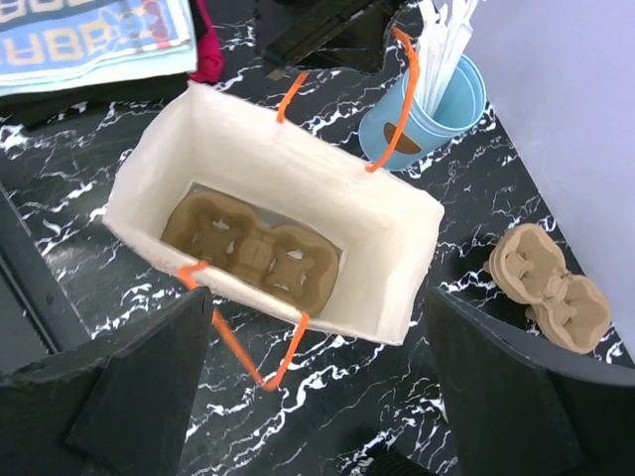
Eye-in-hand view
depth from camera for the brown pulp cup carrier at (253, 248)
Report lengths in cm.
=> 48.0 centimetres
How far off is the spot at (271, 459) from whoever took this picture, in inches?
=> 19.3 inches
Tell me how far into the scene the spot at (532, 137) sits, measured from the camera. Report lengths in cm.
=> 63.7 centimetres
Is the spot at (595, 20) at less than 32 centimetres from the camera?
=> no
